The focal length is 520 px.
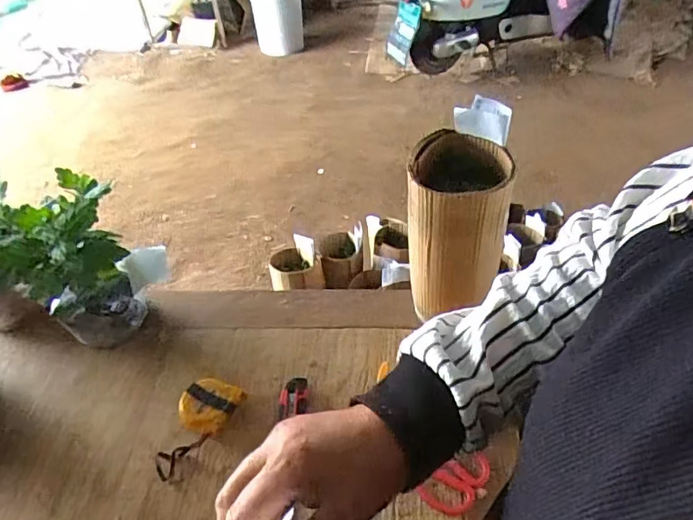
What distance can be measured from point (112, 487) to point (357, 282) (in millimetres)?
745

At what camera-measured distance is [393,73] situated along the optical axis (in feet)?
8.914

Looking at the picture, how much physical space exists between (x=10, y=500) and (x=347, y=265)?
0.795m

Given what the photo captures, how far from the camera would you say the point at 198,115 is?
2448 mm

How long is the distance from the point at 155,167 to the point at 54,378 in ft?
4.603

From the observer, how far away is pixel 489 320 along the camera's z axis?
1.107ft

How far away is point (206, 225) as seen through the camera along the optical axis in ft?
6.635

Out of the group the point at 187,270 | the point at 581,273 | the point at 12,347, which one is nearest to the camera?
the point at 581,273

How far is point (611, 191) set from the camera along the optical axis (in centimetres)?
242.2

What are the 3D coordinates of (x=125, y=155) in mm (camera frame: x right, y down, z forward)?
(-881, -417, 2175)

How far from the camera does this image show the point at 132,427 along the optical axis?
79.1cm

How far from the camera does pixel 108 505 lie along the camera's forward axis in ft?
2.361

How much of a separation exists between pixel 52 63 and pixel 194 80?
612 millimetres

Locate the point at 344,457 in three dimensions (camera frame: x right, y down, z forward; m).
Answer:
(-0.001, 0.110, 0.292)

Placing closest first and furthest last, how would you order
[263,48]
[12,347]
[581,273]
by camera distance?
[581,273], [12,347], [263,48]

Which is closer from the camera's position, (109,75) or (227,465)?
(227,465)

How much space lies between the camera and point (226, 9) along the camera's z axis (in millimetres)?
2610

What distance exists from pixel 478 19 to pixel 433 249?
2021 mm

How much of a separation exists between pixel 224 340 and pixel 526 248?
77.8 centimetres

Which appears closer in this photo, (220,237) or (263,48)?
(220,237)

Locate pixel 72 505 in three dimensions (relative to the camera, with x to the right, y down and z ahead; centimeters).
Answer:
(-36.0, 32.4, 72.3)

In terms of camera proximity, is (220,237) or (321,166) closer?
(220,237)

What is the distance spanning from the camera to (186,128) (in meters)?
2.416
